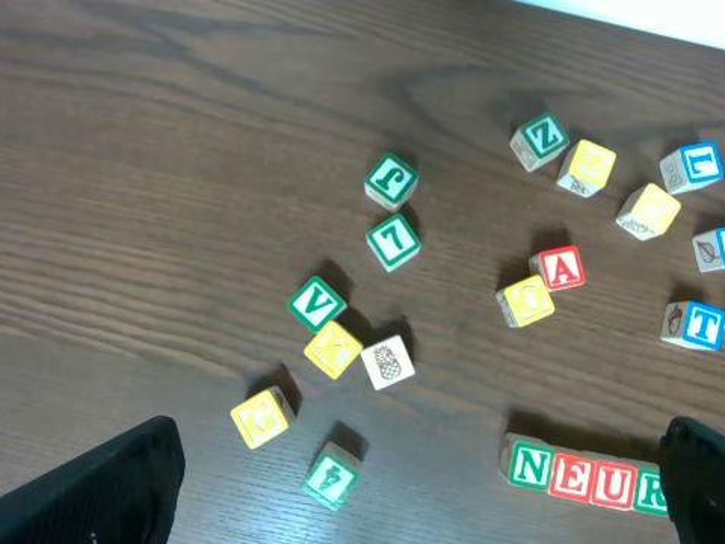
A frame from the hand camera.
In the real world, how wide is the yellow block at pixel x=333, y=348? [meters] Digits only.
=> 0.030
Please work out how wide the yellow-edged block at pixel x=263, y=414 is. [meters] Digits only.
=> 0.036
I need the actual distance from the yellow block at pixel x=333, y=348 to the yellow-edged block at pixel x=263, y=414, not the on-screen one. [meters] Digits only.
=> 0.065
